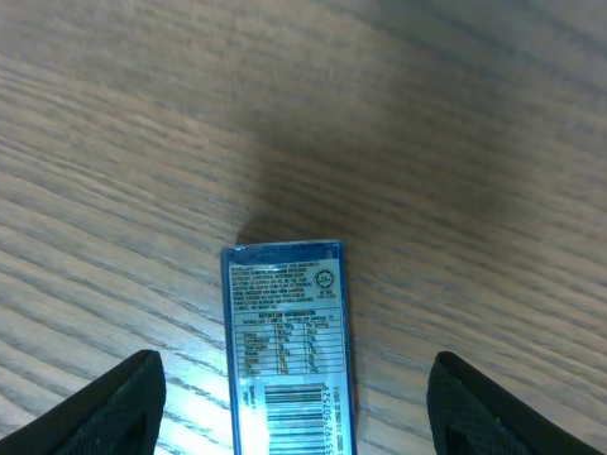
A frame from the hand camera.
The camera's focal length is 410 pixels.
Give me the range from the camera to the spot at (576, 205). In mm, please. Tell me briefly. The camera sees the spot at (576, 205) at a depth of 147 mm.
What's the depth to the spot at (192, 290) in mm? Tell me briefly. Along the camera's viewing axis, the spot at (192, 290) is 151 mm out.
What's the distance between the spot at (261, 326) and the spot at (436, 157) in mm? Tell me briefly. The distance of the spot at (261, 326) from the spot at (436, 157) is about 86 mm.
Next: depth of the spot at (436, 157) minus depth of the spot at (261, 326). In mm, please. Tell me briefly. The extra depth of the spot at (436, 157) over the spot at (261, 326) is 22 mm.
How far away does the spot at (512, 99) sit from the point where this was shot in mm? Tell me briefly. The distance between the lens and the spot at (512, 99) is 149 mm.
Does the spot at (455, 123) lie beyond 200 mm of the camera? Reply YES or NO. NO
